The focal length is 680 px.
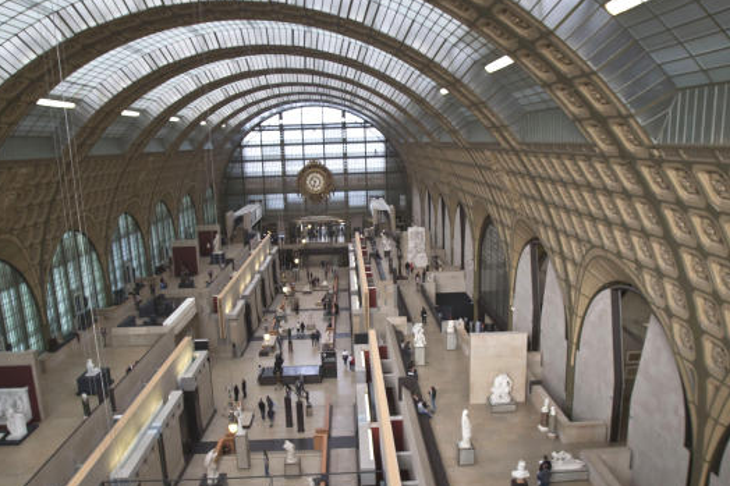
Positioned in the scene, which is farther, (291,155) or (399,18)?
(291,155)

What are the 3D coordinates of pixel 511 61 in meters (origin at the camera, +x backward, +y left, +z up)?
(-19.68, -4.20, 5.10)

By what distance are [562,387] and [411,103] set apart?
22.7 m

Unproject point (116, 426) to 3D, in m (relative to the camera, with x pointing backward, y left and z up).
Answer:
(-20.72, 7.70, -5.73)

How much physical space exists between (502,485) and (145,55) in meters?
25.5

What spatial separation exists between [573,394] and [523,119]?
983 cm

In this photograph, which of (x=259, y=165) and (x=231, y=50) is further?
(x=259, y=165)

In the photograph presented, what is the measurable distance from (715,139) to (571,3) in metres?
4.09

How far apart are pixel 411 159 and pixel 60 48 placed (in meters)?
43.0

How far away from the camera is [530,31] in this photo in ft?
50.6

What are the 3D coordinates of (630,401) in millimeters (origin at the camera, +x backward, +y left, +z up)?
(-19964, -7990, -4797)

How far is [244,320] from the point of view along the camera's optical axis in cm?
4238

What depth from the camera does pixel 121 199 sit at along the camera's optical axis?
149ft

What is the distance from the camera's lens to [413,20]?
2356cm

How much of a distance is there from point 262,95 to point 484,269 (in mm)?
27869

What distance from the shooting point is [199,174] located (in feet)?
210

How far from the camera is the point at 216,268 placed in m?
49.5

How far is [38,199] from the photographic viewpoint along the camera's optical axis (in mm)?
32575

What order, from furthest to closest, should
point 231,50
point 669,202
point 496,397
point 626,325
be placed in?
point 231,50 > point 626,325 > point 496,397 > point 669,202

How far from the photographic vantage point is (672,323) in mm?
16115

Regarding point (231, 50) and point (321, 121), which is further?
point (321, 121)

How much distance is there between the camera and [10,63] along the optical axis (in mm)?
23658

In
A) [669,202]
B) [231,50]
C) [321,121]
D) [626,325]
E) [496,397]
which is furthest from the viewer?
[321,121]
